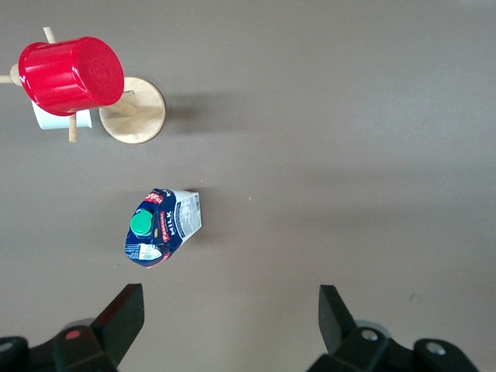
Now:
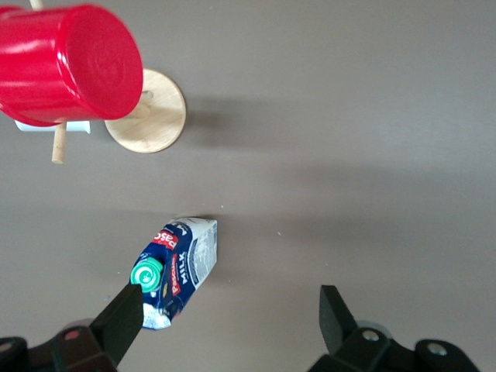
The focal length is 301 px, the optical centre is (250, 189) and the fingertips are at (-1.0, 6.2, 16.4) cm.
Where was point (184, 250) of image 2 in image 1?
[170, 209]
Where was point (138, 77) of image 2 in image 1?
[120, 78]
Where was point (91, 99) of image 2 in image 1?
[93, 93]
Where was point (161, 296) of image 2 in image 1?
[153, 236]
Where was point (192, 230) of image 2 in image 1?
[175, 194]
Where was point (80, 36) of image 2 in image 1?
[84, 56]
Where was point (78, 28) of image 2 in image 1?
[82, 51]
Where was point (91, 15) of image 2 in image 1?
[89, 42]
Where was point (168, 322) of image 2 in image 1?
[160, 254]
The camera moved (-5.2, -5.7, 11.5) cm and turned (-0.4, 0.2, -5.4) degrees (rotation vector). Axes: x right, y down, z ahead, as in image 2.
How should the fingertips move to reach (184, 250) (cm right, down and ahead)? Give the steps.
Same point in image 1: (170, 209)
Lens distortion: small
Corrected for the turn = (170, 209) rotated by (0.4, -0.2, 5.4) degrees = (167, 199)
Shift in y = 199 - 250 = -51 px
Pixels from centre = 199 - 189 = 10 px
Depth = (focal length * move down - pixels from centre * move ahead) / shift = (301 * (-5.7) - 10 * 11.5) / (-51) = (-1715.7 - 115) / (-51) = -1830.7 / (-51) = 35.9 cm
Right of the camera = (x - centre x) * depth / focal length = (184 - 250) * 35.9 / 301 = -7.9 cm
Down from the camera = (y - centre y) * depth / focal length = (250 - 189) * 35.9 / 301 = 7.3 cm
Offset = (right, down, depth) - fingertips = (-7.9, 7.3, 35.9) - (-1.0, 6.2, 16.4) = (-6.9, 1.1, 19.5) cm
Would the fingertips close on that exact spot? no
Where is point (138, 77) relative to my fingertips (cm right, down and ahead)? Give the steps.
Same point in image 1: (120, 78)
Lens distortion: small, but the parallax is too slight for a reliable depth
Depth by eye ~ 20.7 cm
Right of the camera = (x - centre x) * depth / focal length = (138 - 250) * 20.7 / 301 = -7.7 cm
Down from the camera = (y - centre y) * depth / focal length = (77 - 189) * 20.7 / 301 = -7.7 cm
Offset = (right, down, depth) - fingertips = (-7.7, -7.7, 20.7) - (-1.0, 6.2, 16.4) = (-6.7, -13.9, 4.3) cm
Would the fingertips close on that exact spot? no
